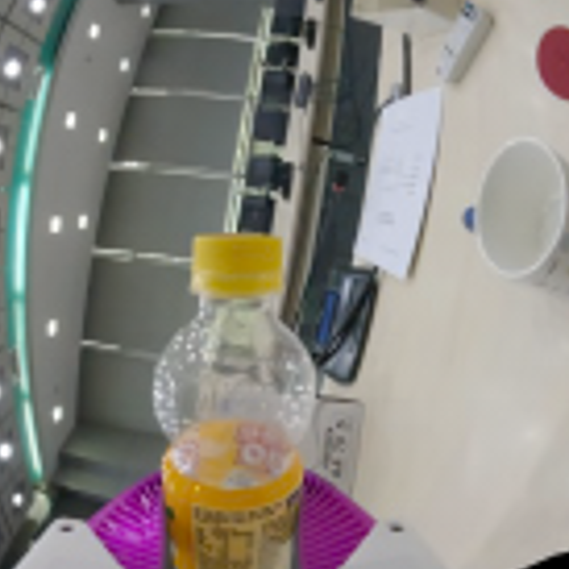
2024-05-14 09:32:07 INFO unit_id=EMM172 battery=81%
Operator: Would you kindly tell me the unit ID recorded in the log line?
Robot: EMM172
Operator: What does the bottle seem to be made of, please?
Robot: It seems to be made of clear plastic.
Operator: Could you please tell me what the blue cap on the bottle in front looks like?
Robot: The bottle's cap is actually yellow.
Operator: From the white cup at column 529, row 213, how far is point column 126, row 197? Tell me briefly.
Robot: Straight line: 5.50 metres.
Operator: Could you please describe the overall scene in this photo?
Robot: The view is tilted sideways and shows a drink bottle in front of a purple ribbed gripper, with a pale table beside it. On the table are a cup, some paper and a few dark items. In the background is a large room with a row of dark chairs and many ceiling lights.
